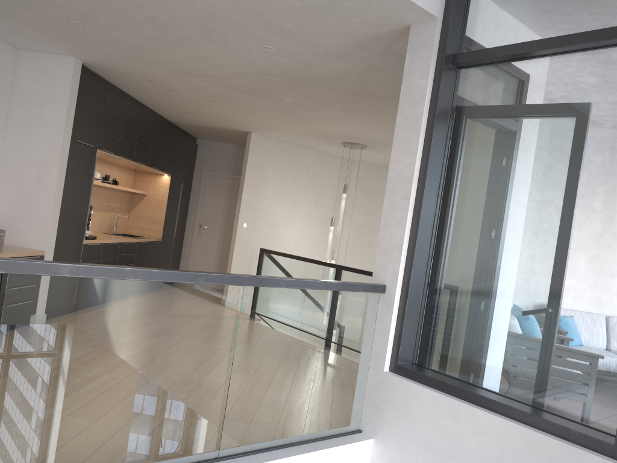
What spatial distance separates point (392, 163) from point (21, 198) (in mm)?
3957

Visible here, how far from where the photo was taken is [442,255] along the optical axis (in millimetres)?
3129

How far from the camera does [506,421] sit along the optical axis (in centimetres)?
256

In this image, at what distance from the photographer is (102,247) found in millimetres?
6577

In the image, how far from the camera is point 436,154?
3.16 m

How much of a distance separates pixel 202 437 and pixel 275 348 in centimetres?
54

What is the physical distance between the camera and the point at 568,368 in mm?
2537

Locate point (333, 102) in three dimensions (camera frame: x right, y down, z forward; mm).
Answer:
(259, -1340, 5541)

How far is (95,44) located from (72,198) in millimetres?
1716

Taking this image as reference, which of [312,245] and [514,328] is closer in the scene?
[514,328]

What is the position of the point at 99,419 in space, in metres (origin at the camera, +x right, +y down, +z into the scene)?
(-0.84, 0.76, 2.16)

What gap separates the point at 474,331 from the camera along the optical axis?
2.92 metres

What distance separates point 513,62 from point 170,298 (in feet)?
7.19

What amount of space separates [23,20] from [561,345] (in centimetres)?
460

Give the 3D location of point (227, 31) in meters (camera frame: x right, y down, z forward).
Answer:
(-0.59, -1.46, 3.91)

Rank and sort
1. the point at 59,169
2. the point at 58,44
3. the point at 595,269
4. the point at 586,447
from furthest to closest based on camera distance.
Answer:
the point at 59,169 > the point at 58,44 > the point at 595,269 > the point at 586,447

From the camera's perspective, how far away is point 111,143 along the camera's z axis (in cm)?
639

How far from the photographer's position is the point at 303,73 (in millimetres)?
4667

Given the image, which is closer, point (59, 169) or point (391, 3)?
point (391, 3)

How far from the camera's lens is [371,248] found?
380 inches

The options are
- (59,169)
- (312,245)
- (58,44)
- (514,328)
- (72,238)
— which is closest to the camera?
(514,328)

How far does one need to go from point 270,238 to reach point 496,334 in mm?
6057
